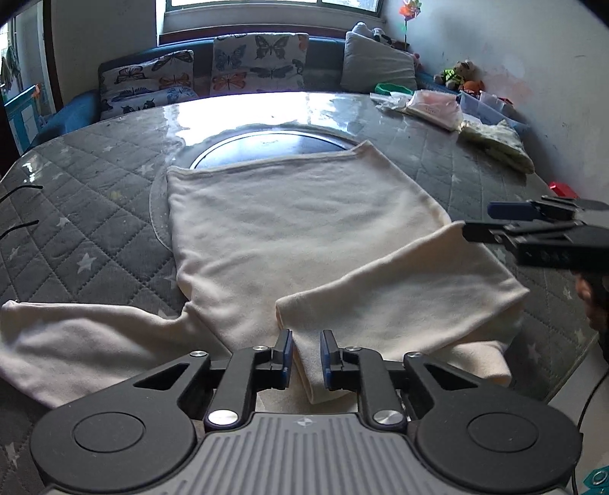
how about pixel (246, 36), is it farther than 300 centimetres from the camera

no

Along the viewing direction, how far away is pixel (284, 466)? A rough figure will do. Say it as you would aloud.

five centimetres

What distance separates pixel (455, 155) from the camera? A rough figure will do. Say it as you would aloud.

forty-four centimetres

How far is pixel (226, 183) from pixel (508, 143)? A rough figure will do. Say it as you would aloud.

sixty centimetres

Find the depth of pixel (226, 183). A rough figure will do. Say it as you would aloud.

thirty centimetres

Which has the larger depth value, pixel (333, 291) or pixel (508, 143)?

pixel (508, 143)

